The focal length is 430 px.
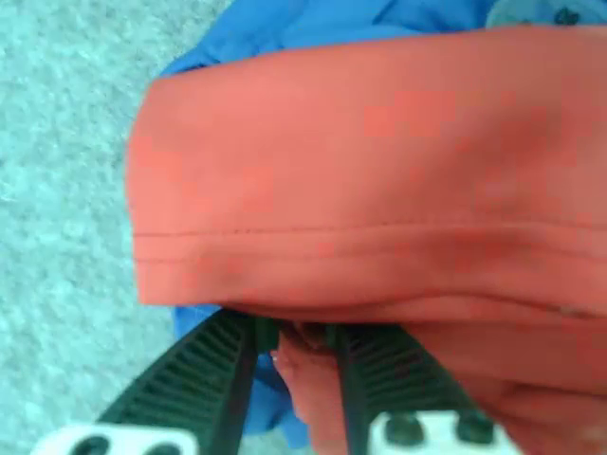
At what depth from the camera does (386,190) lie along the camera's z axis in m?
0.089

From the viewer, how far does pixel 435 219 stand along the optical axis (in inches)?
3.47

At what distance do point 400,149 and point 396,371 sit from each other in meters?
0.048

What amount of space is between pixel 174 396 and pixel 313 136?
6.2cm

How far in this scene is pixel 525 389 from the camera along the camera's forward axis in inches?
4.56

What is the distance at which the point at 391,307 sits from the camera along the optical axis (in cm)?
10.1

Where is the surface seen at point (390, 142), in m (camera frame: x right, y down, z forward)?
(0.020, -0.017, 0.089)

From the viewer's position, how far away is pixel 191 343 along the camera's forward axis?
0.338 feet

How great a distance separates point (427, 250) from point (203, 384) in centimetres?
5.5

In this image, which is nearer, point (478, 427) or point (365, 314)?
point (478, 427)

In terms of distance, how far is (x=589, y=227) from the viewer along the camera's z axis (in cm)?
8.3

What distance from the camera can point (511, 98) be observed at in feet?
0.276

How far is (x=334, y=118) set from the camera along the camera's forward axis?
9.3 cm

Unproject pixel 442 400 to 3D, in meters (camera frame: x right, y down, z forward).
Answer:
(0.029, 0.035, 0.086)

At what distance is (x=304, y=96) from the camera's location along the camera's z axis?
0.095 m

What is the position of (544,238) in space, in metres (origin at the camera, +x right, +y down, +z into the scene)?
(0.049, 0.003, 0.085)

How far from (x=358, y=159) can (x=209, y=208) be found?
36 mm

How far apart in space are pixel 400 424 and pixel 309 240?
0.039m

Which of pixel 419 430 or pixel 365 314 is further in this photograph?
pixel 365 314

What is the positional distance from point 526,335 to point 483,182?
0.150ft
